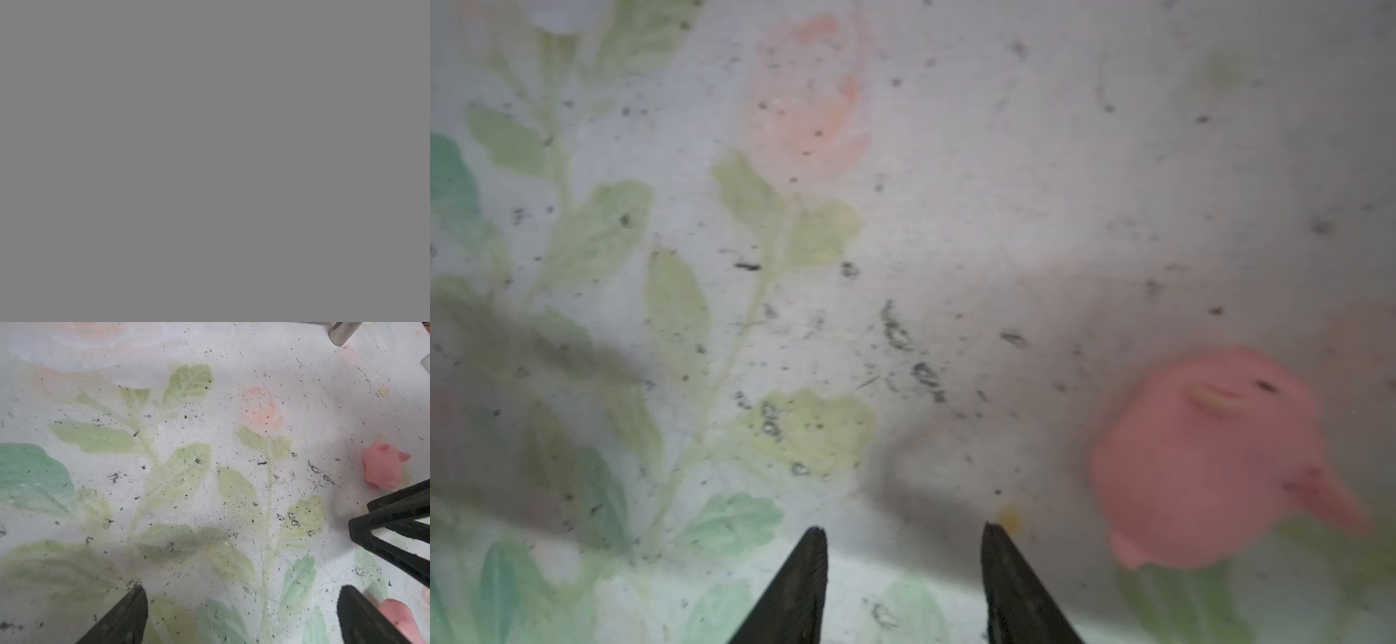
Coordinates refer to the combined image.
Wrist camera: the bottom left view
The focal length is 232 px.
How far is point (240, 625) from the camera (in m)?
0.140
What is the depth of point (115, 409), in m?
0.154
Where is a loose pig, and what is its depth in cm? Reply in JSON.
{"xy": [384, 465], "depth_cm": 22.5}
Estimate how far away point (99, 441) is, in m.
0.143
